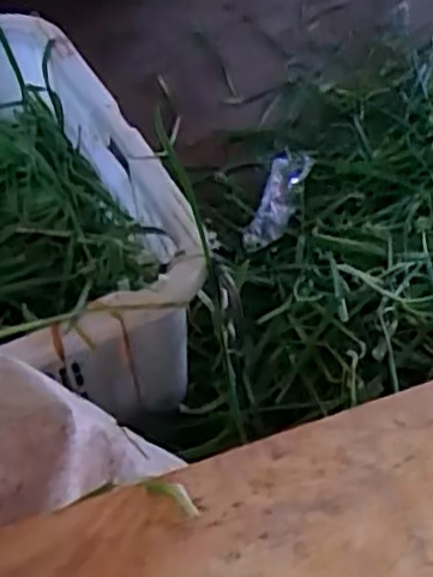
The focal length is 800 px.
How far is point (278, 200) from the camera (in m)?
1.113
